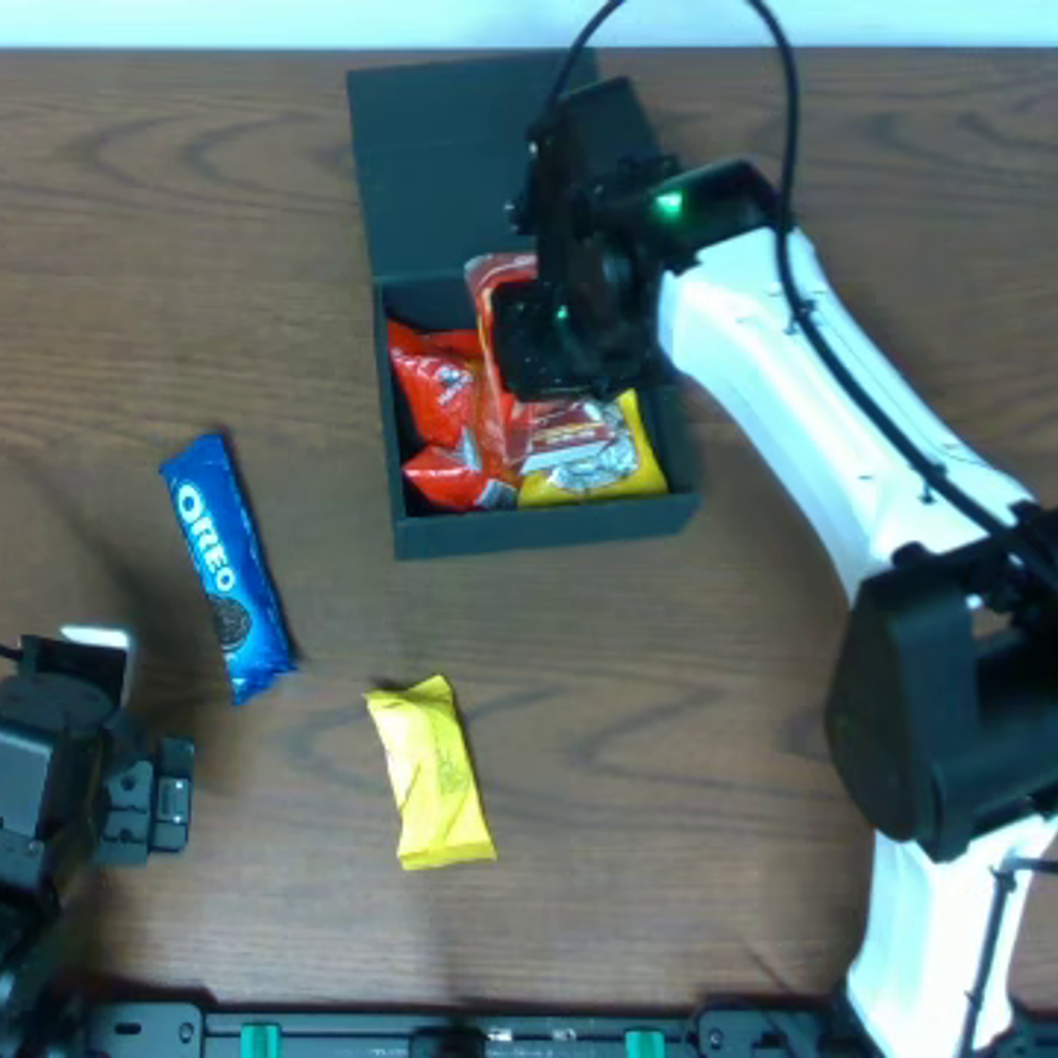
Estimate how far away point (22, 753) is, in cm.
59.5
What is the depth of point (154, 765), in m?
0.730
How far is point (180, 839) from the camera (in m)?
0.762
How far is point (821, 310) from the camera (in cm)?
55.6
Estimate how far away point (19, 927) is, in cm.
57.5
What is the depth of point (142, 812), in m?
0.736
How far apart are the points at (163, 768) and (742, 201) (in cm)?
43.1
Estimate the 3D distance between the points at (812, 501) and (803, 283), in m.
0.095
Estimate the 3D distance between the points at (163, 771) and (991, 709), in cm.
44.1
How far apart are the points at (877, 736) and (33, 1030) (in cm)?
44.4
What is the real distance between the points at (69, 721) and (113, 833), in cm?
14.9
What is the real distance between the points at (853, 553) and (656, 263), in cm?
15.5
